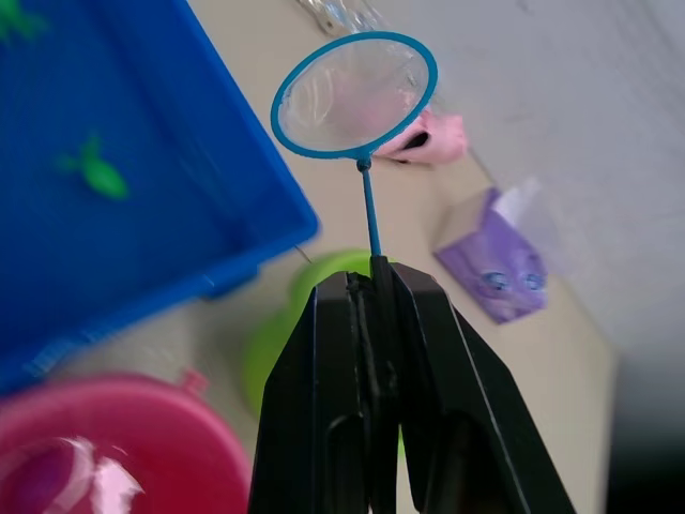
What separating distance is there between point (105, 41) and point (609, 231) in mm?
709

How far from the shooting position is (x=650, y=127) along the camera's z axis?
575 mm

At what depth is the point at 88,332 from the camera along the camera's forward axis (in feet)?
0.491

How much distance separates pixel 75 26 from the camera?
0.276m

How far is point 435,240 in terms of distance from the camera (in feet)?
1.556

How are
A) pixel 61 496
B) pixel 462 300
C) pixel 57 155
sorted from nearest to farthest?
pixel 61 496 < pixel 57 155 < pixel 462 300

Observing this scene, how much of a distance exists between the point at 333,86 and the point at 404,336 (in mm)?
148

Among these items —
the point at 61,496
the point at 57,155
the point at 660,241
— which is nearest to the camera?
the point at 61,496

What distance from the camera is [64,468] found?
164mm

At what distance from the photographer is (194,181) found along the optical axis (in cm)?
28.2

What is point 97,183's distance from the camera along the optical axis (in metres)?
0.241

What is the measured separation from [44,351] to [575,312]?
0.688 metres

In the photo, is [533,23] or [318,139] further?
[533,23]

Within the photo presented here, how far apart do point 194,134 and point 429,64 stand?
17.4cm

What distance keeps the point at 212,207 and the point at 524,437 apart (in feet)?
0.845

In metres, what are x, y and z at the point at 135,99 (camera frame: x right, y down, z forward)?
(-0.141, -0.105, 0.282)

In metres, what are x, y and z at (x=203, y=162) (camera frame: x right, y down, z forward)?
(-0.094, -0.062, 0.285)

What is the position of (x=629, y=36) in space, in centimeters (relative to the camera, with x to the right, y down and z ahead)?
(37.6, -28.3, 54.0)

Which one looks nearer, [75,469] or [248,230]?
[75,469]

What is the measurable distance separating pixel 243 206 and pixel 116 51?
0.468 feet

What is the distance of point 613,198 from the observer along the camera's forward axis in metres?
0.638

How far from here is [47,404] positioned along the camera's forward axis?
14.4cm

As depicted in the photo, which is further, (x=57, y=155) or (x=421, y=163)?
(x=421, y=163)
